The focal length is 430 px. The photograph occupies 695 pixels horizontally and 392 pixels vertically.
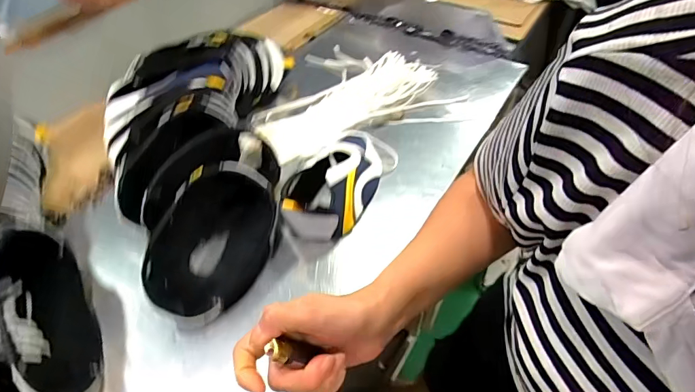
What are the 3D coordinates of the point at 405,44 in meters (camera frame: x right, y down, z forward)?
(0.142, -0.372, 1.047)

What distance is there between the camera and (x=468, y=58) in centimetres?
99.9

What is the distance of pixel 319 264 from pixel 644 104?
47.6 cm

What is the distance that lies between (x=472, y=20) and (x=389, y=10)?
210mm

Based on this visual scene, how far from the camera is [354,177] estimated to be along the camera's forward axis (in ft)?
2.212

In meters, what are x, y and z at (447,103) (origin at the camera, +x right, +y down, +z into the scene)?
(0.202, -0.188, 0.869)

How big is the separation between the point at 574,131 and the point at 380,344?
8.36 inches

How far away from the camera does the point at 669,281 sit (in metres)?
0.201

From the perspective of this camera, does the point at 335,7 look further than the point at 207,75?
Yes

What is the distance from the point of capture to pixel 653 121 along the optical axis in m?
0.202

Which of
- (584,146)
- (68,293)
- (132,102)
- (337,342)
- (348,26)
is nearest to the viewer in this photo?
(584,146)

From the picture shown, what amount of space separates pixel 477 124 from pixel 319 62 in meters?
0.395

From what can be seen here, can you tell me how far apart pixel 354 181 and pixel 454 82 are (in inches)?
15.54

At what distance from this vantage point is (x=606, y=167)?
0.222 meters

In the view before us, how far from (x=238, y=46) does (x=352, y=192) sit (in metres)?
0.387

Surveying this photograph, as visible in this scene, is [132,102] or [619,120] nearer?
[619,120]

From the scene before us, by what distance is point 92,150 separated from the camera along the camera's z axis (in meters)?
0.747

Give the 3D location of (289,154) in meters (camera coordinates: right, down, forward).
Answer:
(-0.102, -0.072, 0.744)

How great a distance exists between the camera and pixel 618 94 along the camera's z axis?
0.699 feet

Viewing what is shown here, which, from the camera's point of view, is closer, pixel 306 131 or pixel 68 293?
pixel 68 293

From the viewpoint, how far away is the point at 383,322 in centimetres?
33.8

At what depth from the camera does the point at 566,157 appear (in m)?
0.243

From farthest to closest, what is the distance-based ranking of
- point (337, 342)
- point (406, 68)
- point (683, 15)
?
1. point (406, 68)
2. point (337, 342)
3. point (683, 15)
